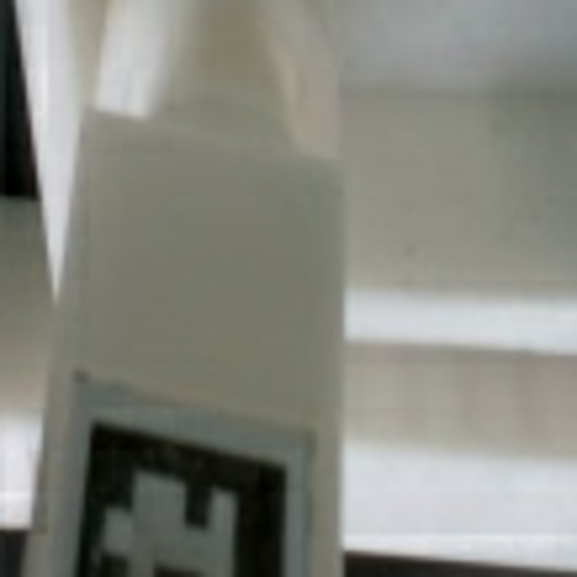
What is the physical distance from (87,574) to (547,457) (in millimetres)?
93

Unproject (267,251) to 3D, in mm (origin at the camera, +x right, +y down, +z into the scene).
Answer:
(-2, -2, 90)

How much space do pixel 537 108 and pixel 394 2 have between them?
0.087 ft

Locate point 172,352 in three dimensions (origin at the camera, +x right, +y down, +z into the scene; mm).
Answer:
(-12, 4, 85)

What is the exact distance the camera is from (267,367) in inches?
3.40

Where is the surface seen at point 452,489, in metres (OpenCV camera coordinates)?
(0.028, 0.019, 0.148)

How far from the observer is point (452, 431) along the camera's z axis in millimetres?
146

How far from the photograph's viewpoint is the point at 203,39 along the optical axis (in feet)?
0.333

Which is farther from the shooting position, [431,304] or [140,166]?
[431,304]

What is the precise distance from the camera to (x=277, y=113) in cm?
10.1

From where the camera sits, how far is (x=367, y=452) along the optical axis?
14.5 cm

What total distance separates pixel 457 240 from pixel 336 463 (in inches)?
2.20

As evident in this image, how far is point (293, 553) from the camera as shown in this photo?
0.081m

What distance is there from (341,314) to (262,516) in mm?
17

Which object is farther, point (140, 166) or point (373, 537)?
point (373, 537)

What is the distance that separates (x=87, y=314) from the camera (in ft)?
0.279

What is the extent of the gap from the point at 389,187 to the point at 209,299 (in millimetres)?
57

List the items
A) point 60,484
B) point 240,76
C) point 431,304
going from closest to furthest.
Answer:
point 60,484
point 240,76
point 431,304

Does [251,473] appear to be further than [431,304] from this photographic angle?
No

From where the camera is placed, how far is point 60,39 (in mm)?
104

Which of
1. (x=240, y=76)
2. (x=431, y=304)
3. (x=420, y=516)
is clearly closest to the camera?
(x=240, y=76)

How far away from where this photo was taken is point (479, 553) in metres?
0.156
